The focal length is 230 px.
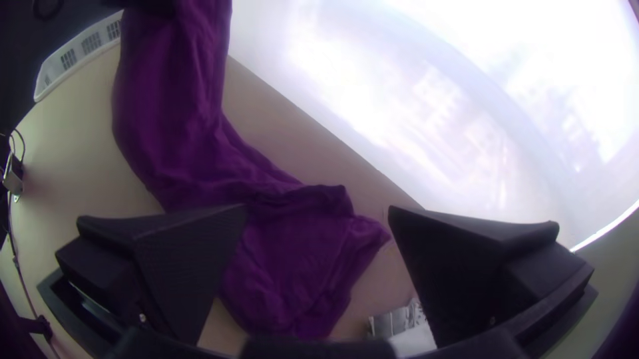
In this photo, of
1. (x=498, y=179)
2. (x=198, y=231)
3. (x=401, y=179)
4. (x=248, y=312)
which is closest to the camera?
(x=198, y=231)

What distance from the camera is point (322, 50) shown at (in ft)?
2.035

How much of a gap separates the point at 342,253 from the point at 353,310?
0.340ft

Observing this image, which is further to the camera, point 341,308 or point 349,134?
point 349,134

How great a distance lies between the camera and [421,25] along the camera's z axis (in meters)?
0.409

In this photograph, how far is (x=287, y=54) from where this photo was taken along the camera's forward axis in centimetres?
70.8

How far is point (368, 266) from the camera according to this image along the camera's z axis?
1.014ft

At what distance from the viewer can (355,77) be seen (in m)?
0.605

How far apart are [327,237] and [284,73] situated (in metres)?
0.639

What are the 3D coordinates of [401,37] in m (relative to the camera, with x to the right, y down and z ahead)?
(0.188, -0.266, 0.458)

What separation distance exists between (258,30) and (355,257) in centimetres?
78.1

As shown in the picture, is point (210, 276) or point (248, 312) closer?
point (210, 276)

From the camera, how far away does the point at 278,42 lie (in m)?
0.703

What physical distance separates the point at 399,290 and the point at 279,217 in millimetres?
221

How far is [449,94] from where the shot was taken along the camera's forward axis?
456 millimetres

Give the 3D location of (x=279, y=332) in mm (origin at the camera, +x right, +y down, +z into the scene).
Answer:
(-47, 210, 202)

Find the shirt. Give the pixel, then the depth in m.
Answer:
(293,253), 0.255 m

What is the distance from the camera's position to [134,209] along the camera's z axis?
256 millimetres
